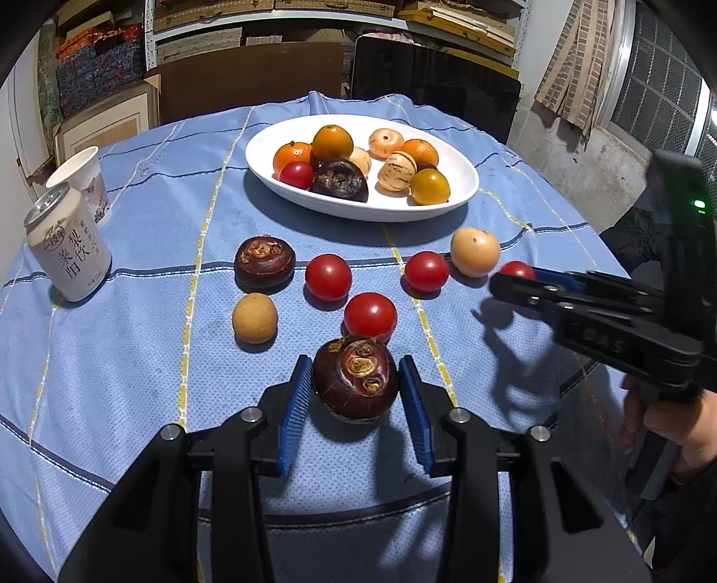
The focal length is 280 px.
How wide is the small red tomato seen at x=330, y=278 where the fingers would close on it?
approximately 2.9 cm
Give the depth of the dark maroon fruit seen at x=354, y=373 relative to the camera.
approximately 11.0 cm
